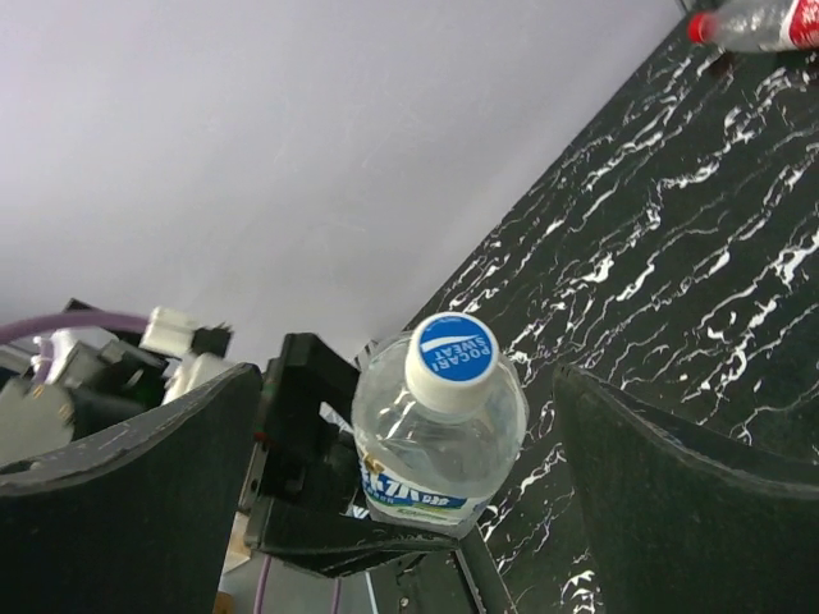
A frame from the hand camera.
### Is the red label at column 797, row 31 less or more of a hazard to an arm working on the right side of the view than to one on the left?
more

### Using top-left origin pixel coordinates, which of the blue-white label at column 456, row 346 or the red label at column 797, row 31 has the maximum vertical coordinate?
the blue-white label

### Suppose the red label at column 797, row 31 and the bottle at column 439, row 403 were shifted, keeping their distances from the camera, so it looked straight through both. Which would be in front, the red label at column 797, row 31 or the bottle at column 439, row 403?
the bottle

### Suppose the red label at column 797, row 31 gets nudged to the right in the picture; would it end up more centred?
no

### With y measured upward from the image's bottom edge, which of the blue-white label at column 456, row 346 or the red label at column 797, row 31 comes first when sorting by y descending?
the red label

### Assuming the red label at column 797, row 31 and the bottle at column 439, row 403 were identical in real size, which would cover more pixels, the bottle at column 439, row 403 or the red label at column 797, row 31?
the bottle

